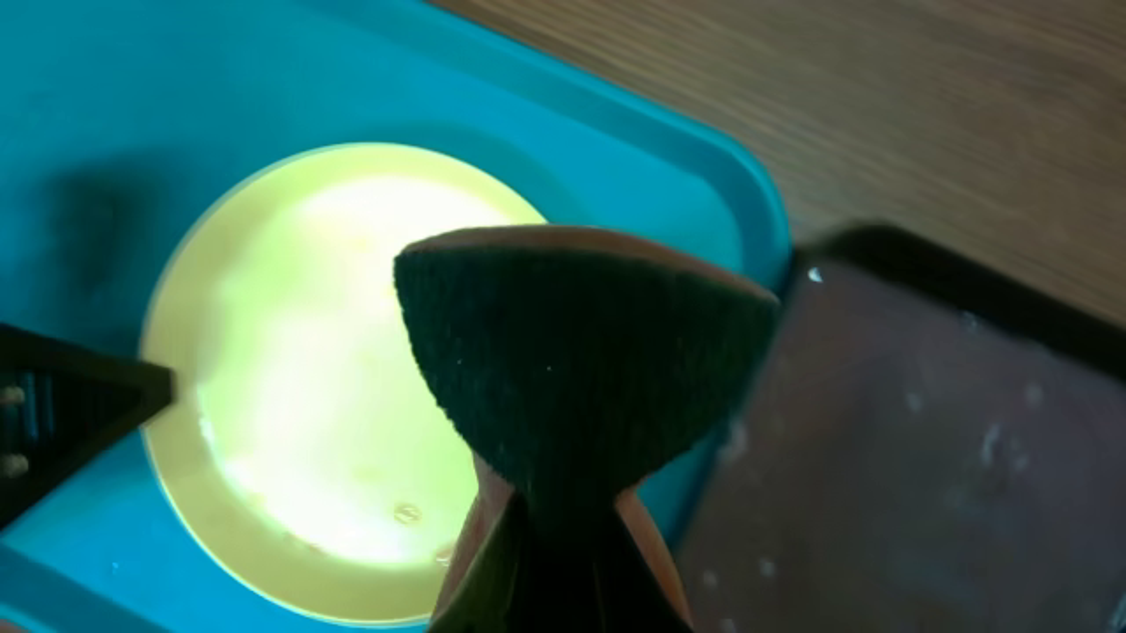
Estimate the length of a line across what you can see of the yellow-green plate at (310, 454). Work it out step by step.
Actual span ≈ 19.1 cm
Edges: (264, 595), (375, 144)
Apparent span = √((375 − 264)² + (595 − 144)²) = 464 px
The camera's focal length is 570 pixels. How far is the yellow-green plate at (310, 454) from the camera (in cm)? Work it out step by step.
Depth = focal length × actual span / apparent span = 570 × 19.1 / 464 = 23.5 cm
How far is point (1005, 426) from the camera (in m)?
0.22
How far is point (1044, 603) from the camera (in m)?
0.22
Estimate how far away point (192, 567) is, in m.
0.24
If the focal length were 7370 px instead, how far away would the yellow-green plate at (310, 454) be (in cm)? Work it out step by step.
Depth = focal length × actual span / apparent span = 7370 × 19.1 / 464 = 303.4 cm
